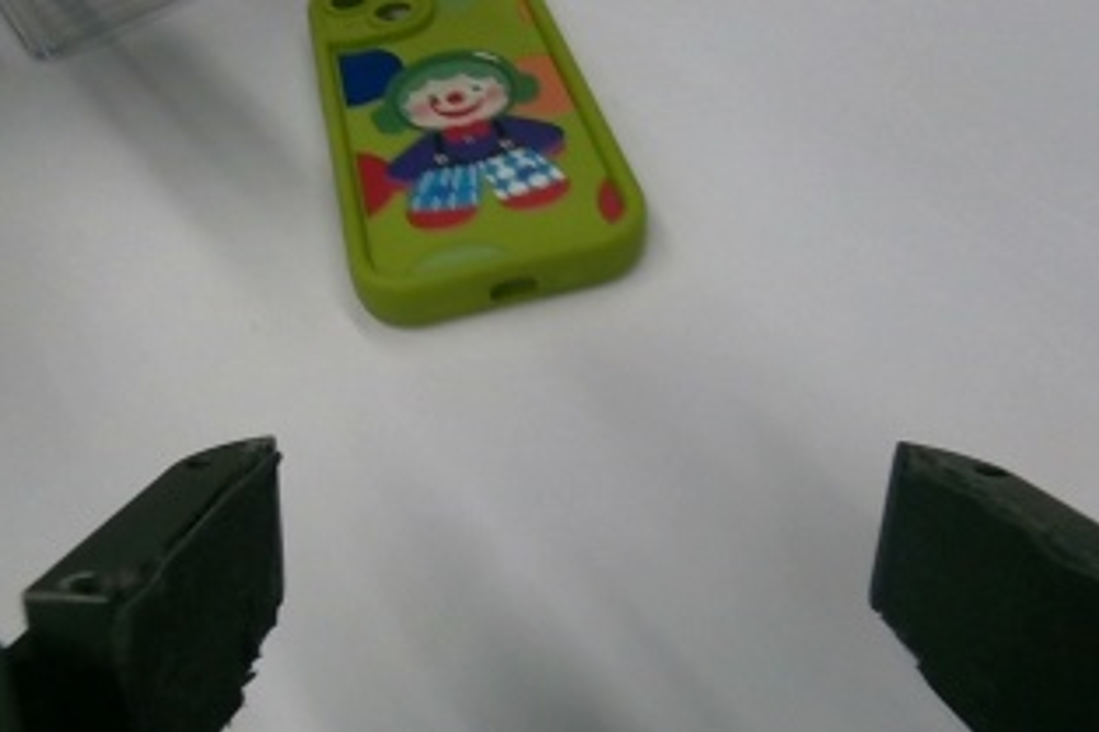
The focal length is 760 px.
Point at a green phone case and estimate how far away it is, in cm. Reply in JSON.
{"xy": [491, 197], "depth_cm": 19.5}
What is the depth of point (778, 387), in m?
0.169
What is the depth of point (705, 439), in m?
0.164
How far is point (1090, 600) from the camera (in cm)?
6.5
